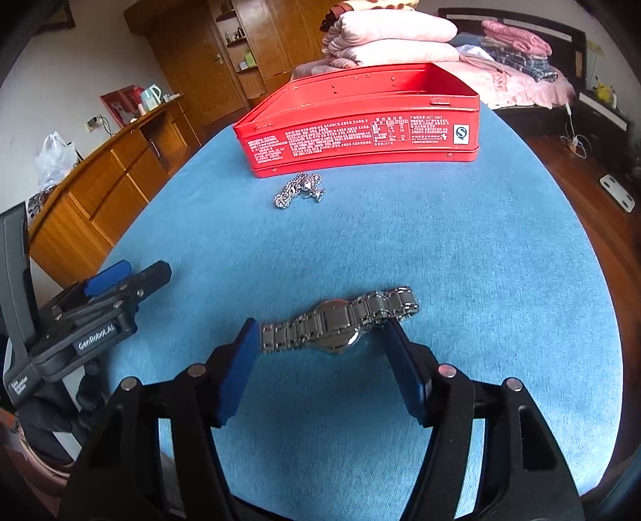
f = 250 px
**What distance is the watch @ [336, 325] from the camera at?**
About 123 millimetres.

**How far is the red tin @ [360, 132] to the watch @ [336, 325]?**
172 millimetres

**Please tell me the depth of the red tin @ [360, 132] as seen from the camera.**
Maybe 201 millimetres.

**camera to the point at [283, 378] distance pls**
I'd say 122 millimetres.

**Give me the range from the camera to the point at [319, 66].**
Close to 1238 millimetres.

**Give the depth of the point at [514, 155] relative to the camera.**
188 millimetres, roughly.

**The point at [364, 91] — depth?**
It's 341 millimetres away.

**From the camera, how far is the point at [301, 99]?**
370 millimetres from the camera.

